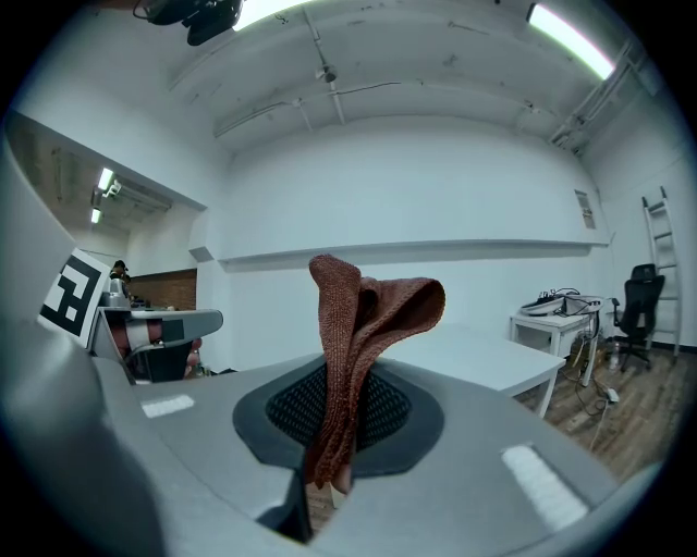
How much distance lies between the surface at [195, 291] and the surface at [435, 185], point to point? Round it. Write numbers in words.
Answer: ten feet
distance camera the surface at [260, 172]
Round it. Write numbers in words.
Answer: five feet
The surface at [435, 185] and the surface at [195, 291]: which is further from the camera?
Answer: the surface at [195, 291]
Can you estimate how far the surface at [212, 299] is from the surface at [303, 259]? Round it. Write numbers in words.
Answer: four feet
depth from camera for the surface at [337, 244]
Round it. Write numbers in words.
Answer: four feet
